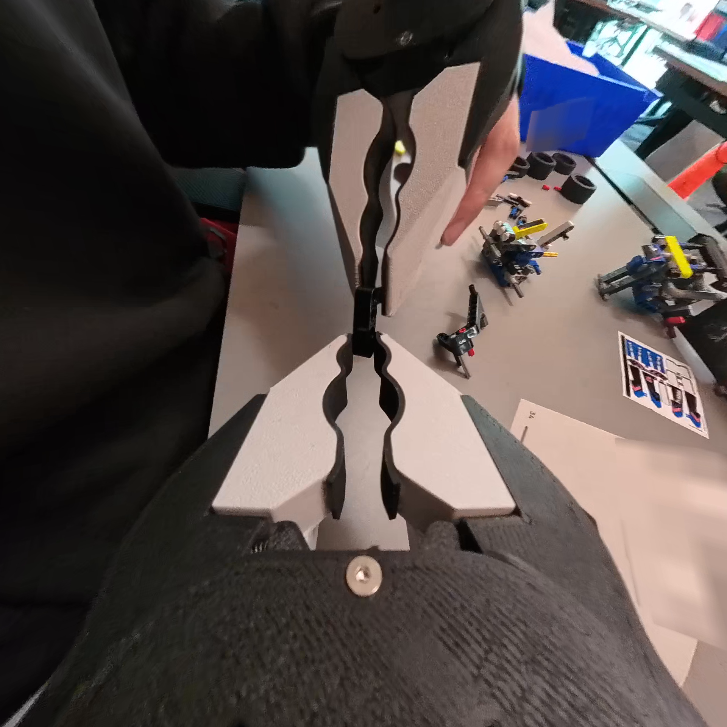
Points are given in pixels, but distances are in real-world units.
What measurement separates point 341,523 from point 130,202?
0.649ft

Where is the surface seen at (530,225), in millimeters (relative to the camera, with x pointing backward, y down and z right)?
(-283, -128, 155)

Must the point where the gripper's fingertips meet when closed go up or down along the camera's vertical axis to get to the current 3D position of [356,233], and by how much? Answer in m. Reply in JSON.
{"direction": "up", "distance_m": 0.044}

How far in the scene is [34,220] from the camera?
0.11 metres

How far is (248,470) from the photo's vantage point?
7.1 cm

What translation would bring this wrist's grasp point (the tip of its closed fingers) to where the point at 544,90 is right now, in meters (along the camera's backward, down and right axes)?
(-0.316, -0.406, 0.279)

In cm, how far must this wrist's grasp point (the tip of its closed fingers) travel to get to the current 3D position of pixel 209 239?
18.3

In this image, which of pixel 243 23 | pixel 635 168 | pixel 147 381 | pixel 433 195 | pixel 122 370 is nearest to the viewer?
pixel 433 195

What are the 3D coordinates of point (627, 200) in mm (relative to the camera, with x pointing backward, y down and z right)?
(-513, -274, 445)

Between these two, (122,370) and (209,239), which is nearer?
(122,370)

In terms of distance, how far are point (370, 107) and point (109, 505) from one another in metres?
0.22

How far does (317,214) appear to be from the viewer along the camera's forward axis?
0.30 m

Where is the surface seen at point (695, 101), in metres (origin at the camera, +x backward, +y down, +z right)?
(-1.466, -1.260, 1.597)

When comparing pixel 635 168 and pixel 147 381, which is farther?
pixel 635 168

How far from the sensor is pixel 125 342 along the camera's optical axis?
5.85 inches

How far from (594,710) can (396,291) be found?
12.3 cm

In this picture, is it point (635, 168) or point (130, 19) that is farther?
point (635, 168)

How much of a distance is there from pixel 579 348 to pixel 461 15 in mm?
264

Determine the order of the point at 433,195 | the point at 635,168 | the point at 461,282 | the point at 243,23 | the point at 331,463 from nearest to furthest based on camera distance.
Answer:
the point at 331,463
the point at 433,195
the point at 243,23
the point at 461,282
the point at 635,168

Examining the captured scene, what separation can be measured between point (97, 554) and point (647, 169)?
0.97 m

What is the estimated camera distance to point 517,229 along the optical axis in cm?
28.3

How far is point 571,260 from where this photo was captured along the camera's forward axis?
0.37m

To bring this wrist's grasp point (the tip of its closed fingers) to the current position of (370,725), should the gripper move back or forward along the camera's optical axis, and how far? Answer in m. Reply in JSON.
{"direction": "back", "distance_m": 0.116}

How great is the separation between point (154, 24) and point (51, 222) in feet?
0.66

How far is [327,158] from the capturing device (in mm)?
144

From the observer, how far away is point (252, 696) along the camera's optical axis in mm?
38

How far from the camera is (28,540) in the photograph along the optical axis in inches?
4.74
